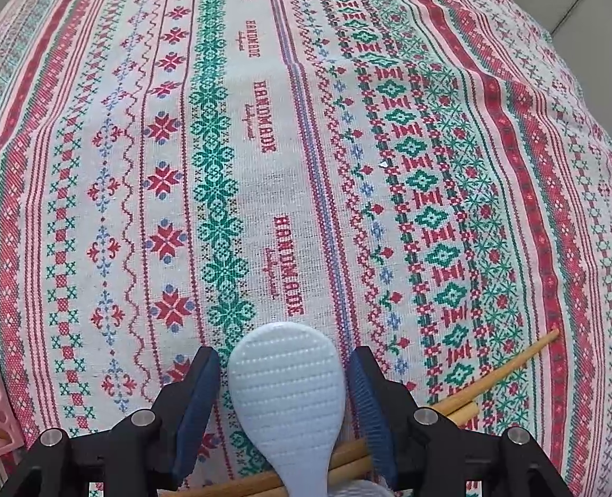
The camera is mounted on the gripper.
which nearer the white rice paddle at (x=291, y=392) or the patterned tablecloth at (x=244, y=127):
white rice paddle
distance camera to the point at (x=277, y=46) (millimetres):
166
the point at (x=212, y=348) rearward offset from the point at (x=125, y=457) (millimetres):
59
